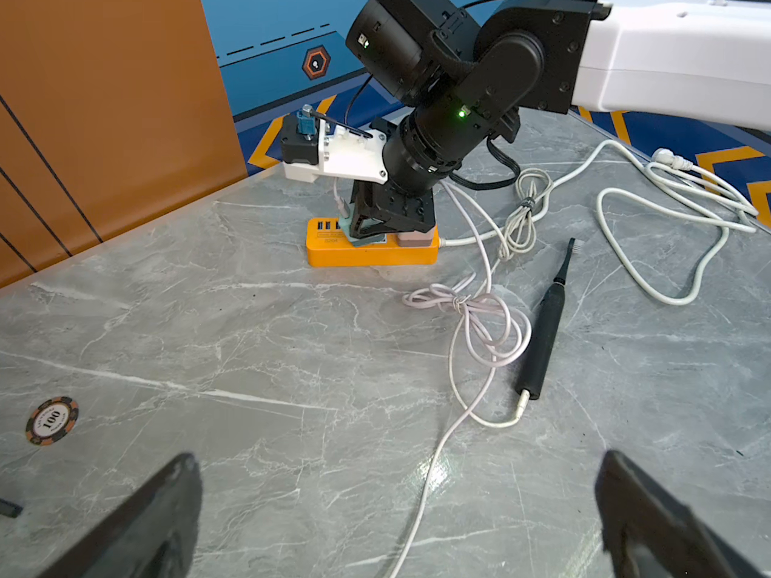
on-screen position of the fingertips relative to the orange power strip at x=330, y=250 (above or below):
below
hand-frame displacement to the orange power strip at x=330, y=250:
left by 8.3 cm / down by 13.6 cm / forward by 36.2 cm
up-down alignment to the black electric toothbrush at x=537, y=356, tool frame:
down by 19.9 cm
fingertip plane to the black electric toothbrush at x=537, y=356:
26.2 cm
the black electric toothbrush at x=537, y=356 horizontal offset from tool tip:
right by 14.0 cm
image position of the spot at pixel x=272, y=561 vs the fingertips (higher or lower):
lower
